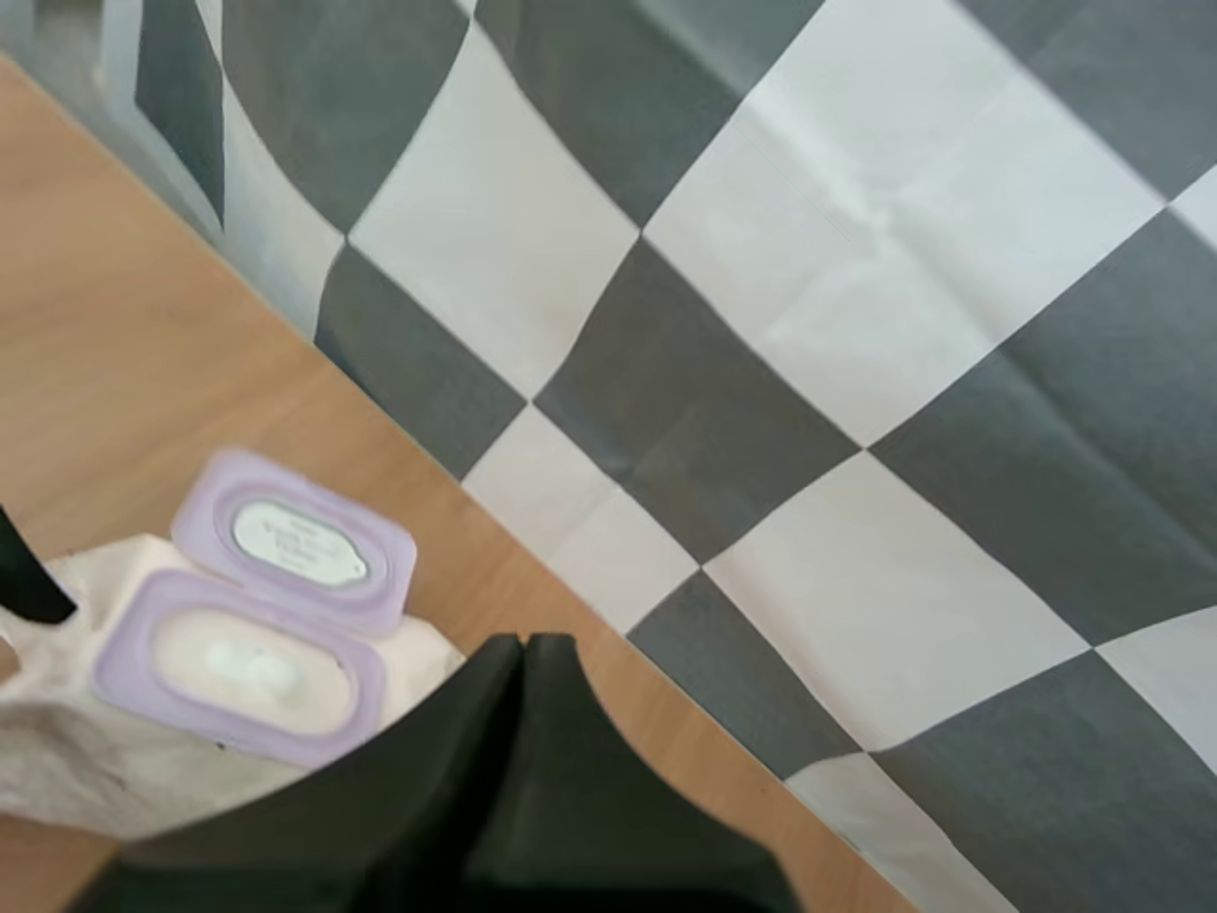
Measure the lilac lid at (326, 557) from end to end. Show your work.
Physical size: about 11.0 cm
Opposite edges: (193, 491), (404, 596)
Size in pixels = sqrt((404 - 193)^2 + (596 - 491)^2) = 236 px
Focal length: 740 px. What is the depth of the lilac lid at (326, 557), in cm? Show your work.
Depth = focal length * physical size / size in pixels = 740 * 11.0 / 236 = 34.5 cm
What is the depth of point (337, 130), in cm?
44.7
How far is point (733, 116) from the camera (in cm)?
32.7
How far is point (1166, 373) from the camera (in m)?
0.294
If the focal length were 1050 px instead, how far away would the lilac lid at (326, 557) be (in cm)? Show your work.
Depth = focal length * physical size / size in pixels = 1050 * 11.0 / 236 = 48.9 cm
